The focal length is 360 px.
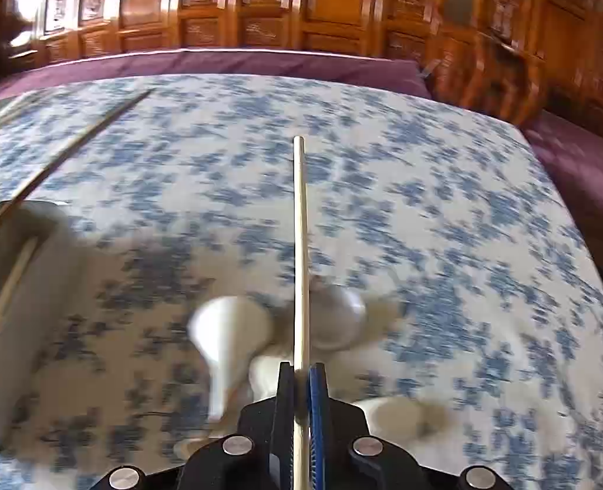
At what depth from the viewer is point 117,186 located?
363 mm

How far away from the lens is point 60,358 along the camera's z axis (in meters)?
0.220

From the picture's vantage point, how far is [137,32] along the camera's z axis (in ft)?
3.664

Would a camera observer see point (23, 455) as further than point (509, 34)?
No

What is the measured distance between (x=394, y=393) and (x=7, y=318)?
27.4 cm

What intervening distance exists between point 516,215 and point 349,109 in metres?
0.284

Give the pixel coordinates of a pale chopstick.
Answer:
(300, 265)

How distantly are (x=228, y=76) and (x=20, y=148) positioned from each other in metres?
0.379

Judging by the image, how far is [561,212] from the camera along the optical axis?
0.399 metres

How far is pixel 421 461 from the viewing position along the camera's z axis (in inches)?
7.51

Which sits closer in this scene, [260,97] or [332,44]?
[260,97]

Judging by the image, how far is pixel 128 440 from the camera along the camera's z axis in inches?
7.37

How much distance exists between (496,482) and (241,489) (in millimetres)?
57

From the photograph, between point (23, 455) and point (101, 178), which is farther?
point (101, 178)

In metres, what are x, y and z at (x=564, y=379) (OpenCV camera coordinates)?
(0.225, 0.106, 0.231)

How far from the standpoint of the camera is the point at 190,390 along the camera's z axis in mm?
217

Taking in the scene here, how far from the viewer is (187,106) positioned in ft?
1.649

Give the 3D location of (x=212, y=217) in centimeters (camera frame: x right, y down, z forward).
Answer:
(-8.3, -2.7, 33.3)
